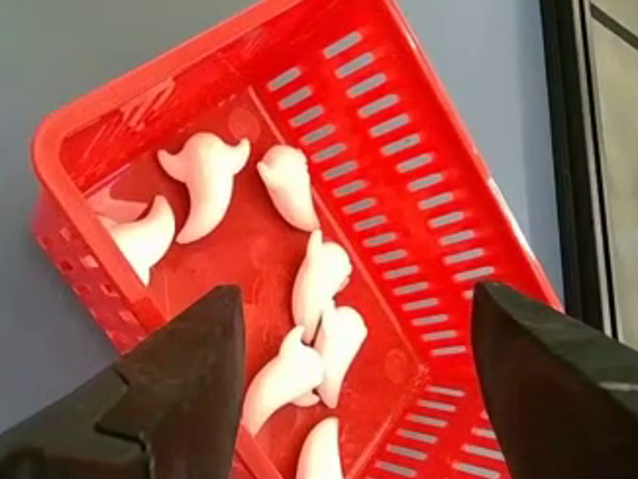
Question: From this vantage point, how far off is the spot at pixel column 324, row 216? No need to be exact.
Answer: 0.22 m

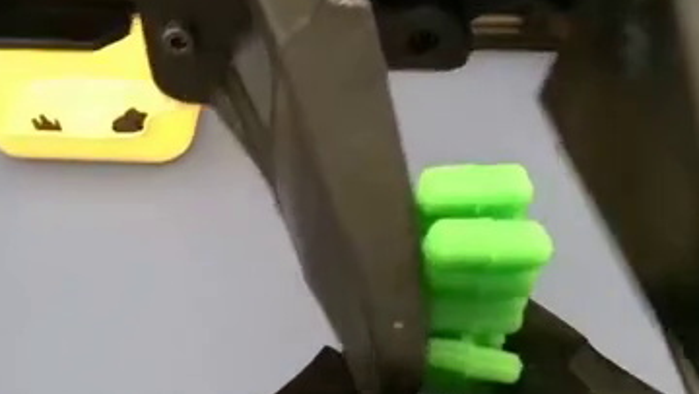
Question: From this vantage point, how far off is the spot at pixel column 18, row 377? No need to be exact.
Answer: 0.33 m

